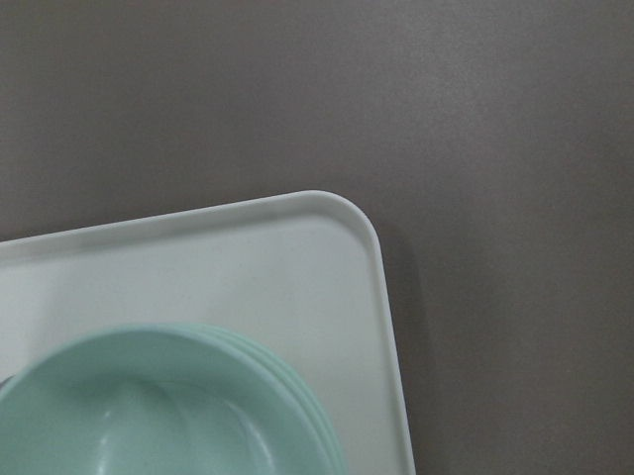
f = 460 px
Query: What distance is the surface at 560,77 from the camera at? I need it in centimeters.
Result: 23.8 centimeters
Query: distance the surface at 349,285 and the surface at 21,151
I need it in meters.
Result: 0.210 meters
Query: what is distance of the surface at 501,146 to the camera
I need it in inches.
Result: 9.3 inches
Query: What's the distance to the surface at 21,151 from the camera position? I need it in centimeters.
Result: 27.1 centimeters
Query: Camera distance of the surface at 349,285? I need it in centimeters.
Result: 23.1 centimeters
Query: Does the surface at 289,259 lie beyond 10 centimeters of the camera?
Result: Yes
